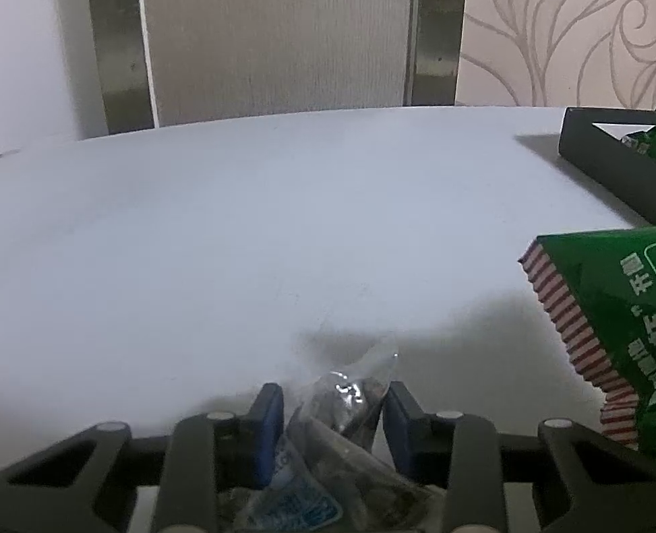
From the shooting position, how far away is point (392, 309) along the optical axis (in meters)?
0.231

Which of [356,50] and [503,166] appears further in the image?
[356,50]

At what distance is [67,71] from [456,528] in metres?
0.571

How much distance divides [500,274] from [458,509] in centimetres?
20.1

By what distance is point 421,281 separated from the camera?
0.248 metres

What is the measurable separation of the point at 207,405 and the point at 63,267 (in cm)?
13.3

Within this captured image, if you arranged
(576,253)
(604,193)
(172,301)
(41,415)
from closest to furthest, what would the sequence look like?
(576,253)
(41,415)
(172,301)
(604,193)

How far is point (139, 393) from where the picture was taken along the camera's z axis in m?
0.188

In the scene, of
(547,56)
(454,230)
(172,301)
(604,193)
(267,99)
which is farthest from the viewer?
(547,56)

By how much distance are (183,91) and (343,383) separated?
0.429 m

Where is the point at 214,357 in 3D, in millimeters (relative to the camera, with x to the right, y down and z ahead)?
(-48, 38, 205)

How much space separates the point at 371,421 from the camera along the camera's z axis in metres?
0.128

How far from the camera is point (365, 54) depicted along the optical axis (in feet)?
1.600

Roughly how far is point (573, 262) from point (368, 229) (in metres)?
0.164

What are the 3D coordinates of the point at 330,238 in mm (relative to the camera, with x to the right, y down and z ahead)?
(1, -16, 276)

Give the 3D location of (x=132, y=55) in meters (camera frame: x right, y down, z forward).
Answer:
(-0.192, -0.207, 0.434)

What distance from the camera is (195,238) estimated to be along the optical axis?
0.274 metres

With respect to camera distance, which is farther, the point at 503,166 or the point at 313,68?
the point at 313,68

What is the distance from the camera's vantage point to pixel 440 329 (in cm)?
22.1

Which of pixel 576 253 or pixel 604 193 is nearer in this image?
pixel 576 253

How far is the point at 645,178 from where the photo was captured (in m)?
0.298

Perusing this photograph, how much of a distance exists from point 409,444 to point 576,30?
64.9cm

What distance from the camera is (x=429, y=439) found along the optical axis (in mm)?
102
